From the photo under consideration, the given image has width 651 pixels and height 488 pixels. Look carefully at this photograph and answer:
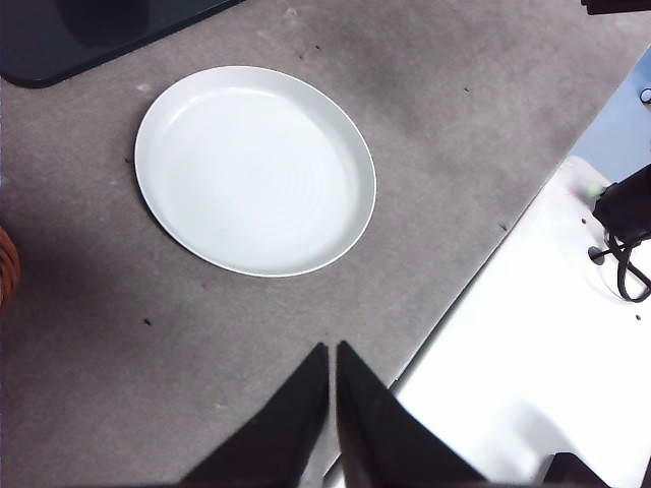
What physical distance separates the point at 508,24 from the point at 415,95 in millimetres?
202

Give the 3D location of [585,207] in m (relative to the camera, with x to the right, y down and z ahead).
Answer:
(0.264, -0.039, 0.486)

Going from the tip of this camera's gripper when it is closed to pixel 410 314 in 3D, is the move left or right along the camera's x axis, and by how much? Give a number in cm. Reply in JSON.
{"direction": "right", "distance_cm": 6.1}

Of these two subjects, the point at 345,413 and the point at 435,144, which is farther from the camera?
the point at 435,144

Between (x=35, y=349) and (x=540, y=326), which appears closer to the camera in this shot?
(x=35, y=349)

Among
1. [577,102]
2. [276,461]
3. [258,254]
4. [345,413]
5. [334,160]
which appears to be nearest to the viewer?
[276,461]

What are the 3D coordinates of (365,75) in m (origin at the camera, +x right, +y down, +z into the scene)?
(0.032, -0.167, 0.457)

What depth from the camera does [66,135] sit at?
13.15 inches

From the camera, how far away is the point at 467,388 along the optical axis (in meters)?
0.362

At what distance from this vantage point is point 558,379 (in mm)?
394

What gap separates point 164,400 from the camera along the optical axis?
0.955 ft

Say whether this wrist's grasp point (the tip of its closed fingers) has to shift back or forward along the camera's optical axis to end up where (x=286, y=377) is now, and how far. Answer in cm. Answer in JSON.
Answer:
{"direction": "forward", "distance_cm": 19.8}

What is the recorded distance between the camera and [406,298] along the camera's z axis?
37.6cm

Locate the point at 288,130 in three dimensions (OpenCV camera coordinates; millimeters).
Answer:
(-38, -98, 396)

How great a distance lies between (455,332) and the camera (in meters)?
0.378

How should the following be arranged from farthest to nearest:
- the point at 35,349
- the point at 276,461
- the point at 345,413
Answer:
the point at 35,349
the point at 345,413
the point at 276,461

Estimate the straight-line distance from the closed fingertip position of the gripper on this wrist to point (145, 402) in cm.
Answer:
21.2

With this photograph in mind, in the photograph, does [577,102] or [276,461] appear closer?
[276,461]

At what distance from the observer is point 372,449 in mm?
74

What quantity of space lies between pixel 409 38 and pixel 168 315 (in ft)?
1.255

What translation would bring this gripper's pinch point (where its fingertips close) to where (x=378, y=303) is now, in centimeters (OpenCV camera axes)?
(3.5, 1.7, 24.3)

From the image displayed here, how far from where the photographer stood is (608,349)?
42.4cm

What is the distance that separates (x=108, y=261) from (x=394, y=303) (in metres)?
0.212

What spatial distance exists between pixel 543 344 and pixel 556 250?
0.326ft

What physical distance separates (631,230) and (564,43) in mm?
281

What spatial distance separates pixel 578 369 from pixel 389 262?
0.192 m

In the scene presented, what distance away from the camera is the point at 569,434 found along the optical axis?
0.377 m
